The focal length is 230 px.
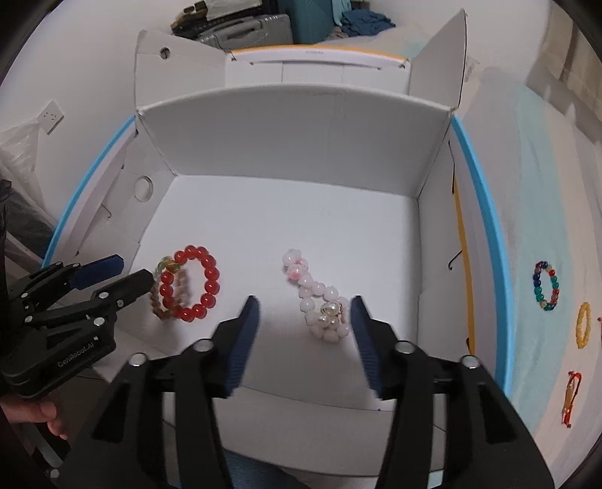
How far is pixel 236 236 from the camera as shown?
23.4 centimetres

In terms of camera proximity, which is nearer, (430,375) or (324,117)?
(430,375)

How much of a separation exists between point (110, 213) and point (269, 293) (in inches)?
7.99

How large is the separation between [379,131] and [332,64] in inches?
9.81

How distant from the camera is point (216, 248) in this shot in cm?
23.0

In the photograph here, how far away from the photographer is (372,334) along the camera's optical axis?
0.284 ft

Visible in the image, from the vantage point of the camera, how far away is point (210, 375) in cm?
6.3

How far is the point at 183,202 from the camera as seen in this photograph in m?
0.264

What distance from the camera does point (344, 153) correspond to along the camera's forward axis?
0.702ft

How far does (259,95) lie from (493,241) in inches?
8.13

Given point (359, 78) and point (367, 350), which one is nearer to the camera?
point (367, 350)

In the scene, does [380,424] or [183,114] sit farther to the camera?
[183,114]

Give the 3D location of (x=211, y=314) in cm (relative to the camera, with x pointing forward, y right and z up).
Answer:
(19.8, -9.1, -6.5)

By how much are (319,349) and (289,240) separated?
107 millimetres

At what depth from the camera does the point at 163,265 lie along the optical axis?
20.8 centimetres

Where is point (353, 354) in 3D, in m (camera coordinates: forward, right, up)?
(0.175, 0.039, -0.092)

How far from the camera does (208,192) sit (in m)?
0.267
